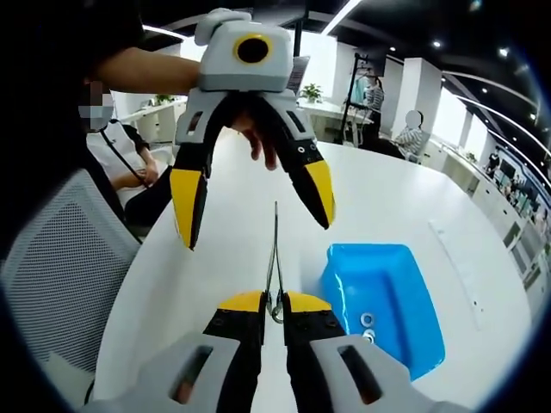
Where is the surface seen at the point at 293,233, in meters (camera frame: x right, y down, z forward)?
(0.026, 0.036, 0.276)

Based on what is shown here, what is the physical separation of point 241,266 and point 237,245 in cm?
3.5

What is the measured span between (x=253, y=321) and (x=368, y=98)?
6.776ft

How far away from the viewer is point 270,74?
0.390 ft

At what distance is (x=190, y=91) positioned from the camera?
0.12 m

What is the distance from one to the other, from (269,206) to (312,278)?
0.500 ft

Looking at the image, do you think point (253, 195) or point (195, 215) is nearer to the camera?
point (195, 215)

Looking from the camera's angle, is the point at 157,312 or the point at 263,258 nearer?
the point at 157,312

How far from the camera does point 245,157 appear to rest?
48.5cm

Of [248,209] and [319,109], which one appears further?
[319,109]

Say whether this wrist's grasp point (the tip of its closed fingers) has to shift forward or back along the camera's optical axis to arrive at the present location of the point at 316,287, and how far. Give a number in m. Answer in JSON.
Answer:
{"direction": "forward", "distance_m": 0.080}

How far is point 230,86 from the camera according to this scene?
0.12m

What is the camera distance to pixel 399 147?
1.69 m

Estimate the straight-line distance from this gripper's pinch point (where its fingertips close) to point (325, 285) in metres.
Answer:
0.09

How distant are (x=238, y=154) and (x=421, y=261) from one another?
51.8 centimetres

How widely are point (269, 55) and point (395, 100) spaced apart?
182.04 inches

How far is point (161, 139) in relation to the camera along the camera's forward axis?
274.6 centimetres

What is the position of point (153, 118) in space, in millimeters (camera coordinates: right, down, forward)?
(-2273, -1706, 2486)

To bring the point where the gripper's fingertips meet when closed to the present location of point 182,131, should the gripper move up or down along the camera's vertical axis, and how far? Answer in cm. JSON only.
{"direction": "up", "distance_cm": 11.9}

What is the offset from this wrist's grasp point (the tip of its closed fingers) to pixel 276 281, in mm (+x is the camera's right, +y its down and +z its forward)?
(-4, 28, 92)

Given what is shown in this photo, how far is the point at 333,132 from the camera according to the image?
248.9cm

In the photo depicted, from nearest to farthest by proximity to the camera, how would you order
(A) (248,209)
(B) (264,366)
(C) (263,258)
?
(B) (264,366) < (C) (263,258) < (A) (248,209)

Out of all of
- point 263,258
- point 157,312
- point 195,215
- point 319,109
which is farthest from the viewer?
point 319,109

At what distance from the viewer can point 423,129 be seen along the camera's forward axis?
1556 mm

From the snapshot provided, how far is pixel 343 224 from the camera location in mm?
303

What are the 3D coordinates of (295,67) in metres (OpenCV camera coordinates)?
(0.086, -0.636, 0.623)

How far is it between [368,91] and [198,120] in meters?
1.98
